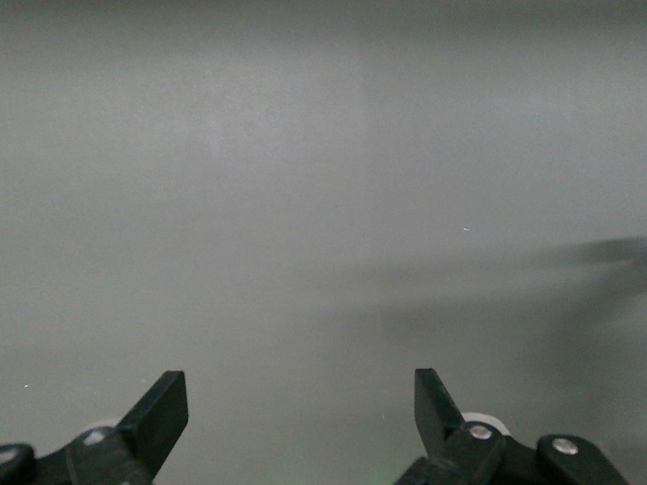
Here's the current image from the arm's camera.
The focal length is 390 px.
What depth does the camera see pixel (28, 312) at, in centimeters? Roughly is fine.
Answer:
59 centimeters.
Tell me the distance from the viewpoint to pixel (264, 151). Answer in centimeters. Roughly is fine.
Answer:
55 centimeters.
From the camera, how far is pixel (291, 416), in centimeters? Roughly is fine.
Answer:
63 centimeters.
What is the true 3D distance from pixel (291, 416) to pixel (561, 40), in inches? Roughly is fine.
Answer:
27 inches.
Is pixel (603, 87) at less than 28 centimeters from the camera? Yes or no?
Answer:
No.
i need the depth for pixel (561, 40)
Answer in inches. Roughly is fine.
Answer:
21 inches.
